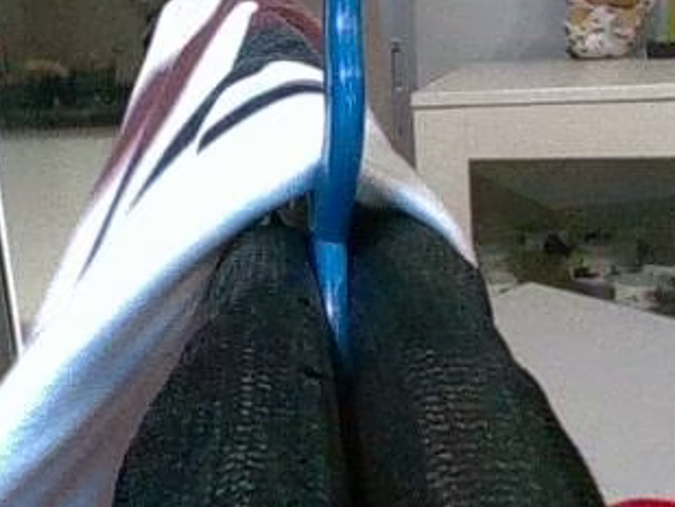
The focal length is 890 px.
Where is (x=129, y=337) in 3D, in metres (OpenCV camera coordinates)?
(-0.022, 0.009, 0.094)

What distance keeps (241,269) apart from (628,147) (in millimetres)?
1007

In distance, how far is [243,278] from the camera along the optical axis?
3.07 inches

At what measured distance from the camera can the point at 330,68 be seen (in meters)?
0.089

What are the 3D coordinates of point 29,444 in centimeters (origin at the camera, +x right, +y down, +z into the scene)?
(-3.3, 2.0, 9.4)

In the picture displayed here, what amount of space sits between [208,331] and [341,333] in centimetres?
1.4

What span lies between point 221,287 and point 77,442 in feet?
0.100

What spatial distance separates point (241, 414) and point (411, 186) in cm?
4.1

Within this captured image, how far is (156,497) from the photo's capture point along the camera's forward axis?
0.202ft

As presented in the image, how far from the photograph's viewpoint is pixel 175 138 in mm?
121

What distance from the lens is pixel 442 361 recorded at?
0.226 feet

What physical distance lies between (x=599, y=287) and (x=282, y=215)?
42.42 inches

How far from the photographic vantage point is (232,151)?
0.097 meters

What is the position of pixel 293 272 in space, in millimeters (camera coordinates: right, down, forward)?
(-4, 2, 80)

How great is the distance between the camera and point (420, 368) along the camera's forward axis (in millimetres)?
69

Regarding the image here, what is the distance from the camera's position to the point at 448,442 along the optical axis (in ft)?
0.206

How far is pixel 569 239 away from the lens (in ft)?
3.638

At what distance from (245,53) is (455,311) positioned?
69mm
